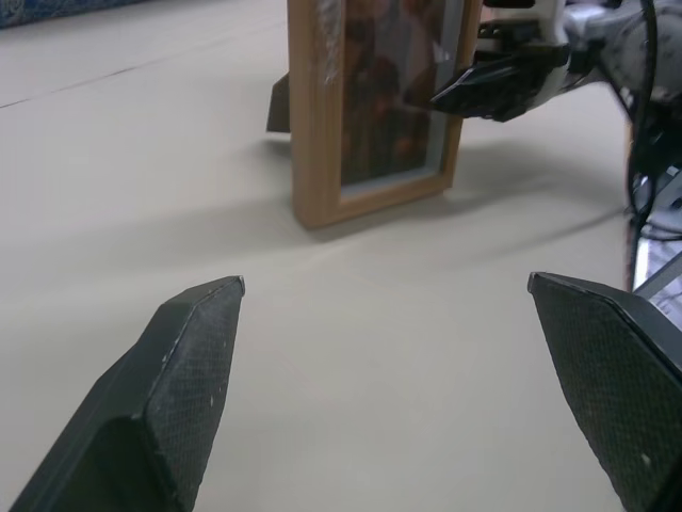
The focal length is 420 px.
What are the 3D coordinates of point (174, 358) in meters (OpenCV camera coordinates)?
(-0.026, 0.016, 0.064)

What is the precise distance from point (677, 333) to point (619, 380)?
0.037ft

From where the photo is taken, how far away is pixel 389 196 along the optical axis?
26.2 centimetres

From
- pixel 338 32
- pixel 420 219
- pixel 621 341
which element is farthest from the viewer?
pixel 420 219

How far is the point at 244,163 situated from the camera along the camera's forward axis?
28.3cm

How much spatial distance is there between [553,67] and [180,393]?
0.912ft

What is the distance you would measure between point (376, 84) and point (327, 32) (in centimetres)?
4.1

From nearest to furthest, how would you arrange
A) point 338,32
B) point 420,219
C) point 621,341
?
point 621,341, point 338,32, point 420,219

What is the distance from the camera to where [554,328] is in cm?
8.8

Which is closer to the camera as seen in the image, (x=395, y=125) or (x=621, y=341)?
(x=621, y=341)

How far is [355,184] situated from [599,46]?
0.19 metres

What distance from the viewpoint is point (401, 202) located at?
286 millimetres

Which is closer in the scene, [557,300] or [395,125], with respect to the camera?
[557,300]

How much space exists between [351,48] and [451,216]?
0.13m

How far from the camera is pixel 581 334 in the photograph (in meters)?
0.08

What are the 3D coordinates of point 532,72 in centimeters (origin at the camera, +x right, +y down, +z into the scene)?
(11.5, -11.2, 25.0)

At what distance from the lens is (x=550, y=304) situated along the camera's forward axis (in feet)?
0.30

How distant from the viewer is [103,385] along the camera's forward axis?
0.199ft

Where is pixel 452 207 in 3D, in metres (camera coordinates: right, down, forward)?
(0.078, -0.035, 0.294)

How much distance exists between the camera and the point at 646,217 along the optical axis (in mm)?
278

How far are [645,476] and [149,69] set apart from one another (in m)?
0.42

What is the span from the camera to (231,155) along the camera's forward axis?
288 mm

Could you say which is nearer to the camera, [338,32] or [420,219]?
[338,32]
